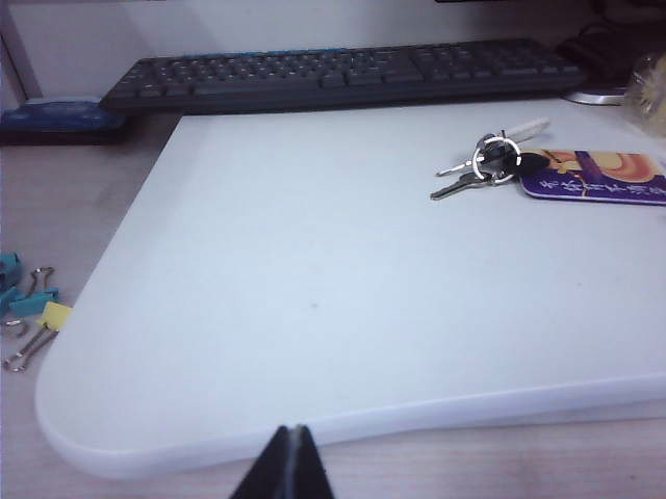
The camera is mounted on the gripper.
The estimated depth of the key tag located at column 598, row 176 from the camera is 327mm.
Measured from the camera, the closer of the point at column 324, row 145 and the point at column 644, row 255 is the point at column 644, row 255.
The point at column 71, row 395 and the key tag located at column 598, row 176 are 336mm apart.
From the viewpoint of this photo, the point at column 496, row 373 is 205mm away.
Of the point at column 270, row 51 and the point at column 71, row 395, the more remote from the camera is the point at column 270, row 51.
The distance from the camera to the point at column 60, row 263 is 354mm.
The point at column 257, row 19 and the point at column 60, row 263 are 331mm apart.
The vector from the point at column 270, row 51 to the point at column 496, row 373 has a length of 451mm.
